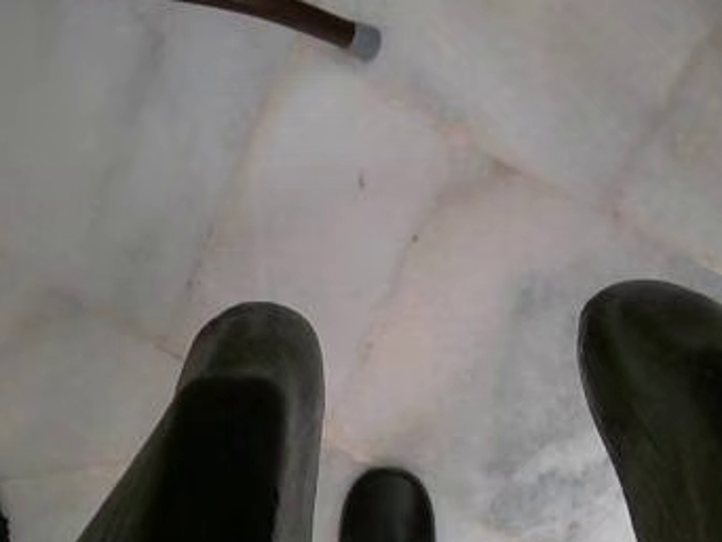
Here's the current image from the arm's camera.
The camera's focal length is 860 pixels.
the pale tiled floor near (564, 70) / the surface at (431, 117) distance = 109 millimetres
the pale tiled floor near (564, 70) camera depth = 668 millimetres
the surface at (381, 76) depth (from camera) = 674 millimetres
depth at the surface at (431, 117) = 669 millimetres
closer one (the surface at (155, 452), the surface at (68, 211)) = The surface at (155, 452)
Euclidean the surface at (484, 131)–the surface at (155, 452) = 617 millimetres
